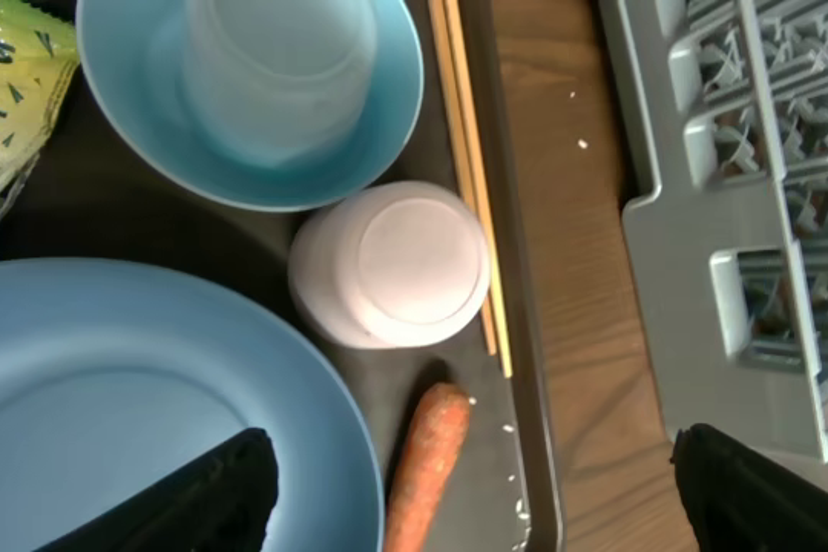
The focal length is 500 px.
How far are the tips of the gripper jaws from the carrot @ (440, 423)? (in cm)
Around 14.3 centimetres.

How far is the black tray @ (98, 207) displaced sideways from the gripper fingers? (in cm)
Left: 15.2 centimetres.

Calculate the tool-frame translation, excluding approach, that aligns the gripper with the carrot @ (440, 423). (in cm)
Left: 1.4 centimetres / down: 9.2 centimetres.

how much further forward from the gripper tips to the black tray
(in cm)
Around 12.2 centimetres.

